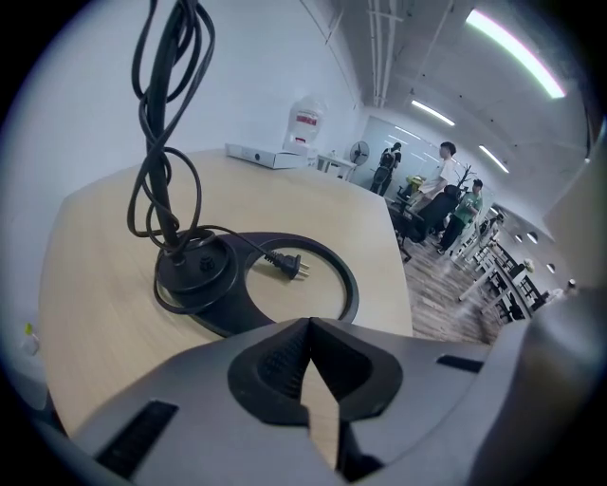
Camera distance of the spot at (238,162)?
20.3 inches

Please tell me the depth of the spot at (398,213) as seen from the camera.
60.6 inches

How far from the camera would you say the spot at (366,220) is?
14.3 inches

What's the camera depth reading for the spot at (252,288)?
5.7 inches

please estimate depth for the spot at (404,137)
122.0 inches

